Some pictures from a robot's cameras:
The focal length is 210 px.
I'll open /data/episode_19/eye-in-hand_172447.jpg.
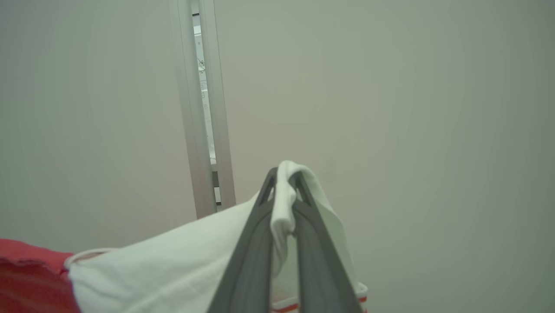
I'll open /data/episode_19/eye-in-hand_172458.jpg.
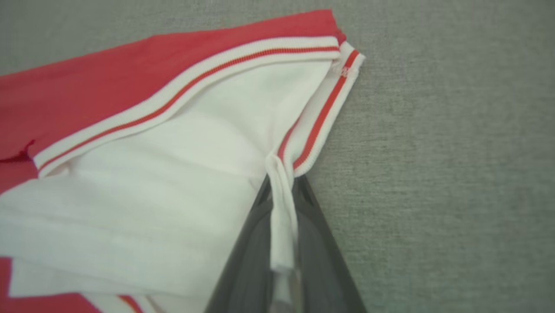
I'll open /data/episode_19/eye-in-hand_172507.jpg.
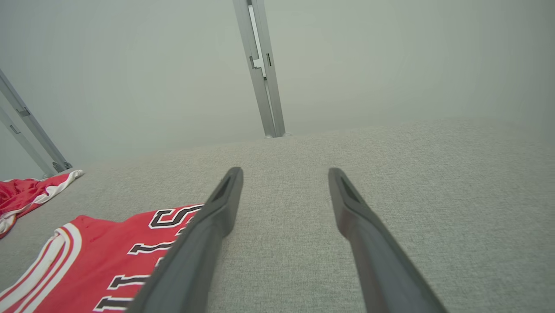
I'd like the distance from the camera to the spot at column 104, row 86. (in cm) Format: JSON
{"answer_cm": 74.6}
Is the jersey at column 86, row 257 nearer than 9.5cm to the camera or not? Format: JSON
{"answer": false}
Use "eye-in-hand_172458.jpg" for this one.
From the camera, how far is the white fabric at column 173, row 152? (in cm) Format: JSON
{"answer_cm": 11.0}
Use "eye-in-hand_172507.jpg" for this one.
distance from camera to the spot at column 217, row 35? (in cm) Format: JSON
{"answer_cm": 62.8}
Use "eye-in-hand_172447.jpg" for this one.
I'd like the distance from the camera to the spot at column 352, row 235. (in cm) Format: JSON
{"answer_cm": 42.4}
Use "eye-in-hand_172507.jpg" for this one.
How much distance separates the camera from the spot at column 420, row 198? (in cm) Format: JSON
{"answer_cm": 23.6}
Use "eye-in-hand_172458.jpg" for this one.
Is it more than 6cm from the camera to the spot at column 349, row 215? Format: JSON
{"answer": true}
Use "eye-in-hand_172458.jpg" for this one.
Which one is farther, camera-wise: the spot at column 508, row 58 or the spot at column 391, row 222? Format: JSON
{"answer": "spot at column 508, row 58"}
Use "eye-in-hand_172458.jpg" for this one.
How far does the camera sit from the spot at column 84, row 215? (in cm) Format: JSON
{"answer_cm": 10.6}
